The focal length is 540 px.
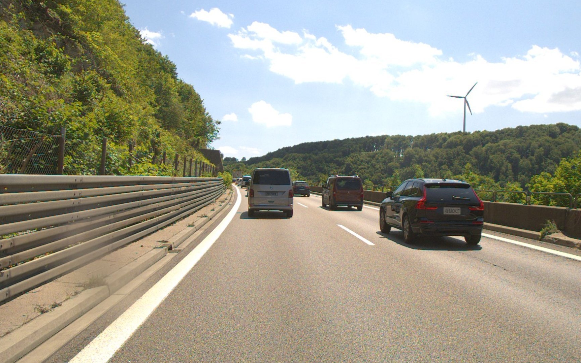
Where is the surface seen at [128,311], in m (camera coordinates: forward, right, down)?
(6.25, -1.85, 1.42)

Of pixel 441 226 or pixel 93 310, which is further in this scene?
pixel 441 226

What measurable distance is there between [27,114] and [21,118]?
0.14m

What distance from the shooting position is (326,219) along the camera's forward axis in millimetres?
21599

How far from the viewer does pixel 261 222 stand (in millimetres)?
19783

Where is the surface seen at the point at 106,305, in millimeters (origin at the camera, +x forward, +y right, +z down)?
(6544, -2197, 1417)

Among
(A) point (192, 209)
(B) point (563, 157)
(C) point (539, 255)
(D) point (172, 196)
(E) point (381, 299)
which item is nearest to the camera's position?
(E) point (381, 299)

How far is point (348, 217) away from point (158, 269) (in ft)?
49.9

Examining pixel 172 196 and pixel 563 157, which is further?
pixel 563 157

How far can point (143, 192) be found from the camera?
39.2ft

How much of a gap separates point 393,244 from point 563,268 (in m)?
3.98

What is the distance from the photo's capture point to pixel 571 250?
492 inches

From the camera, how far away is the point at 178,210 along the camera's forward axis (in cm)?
1697

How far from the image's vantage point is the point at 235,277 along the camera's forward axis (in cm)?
860

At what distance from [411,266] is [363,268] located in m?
1.00

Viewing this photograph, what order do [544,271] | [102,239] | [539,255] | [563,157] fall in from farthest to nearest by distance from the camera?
1. [563,157]
2. [539,255]
3. [102,239]
4. [544,271]

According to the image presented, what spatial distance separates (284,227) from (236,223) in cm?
200

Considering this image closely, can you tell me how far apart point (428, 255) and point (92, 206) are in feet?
22.5

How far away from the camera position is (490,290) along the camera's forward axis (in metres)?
7.80

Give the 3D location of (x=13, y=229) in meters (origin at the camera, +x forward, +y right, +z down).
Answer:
(5.94, -3.01, 0.49)

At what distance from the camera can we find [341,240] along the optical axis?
14.1m

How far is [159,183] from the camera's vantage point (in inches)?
557

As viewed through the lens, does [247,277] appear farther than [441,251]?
No
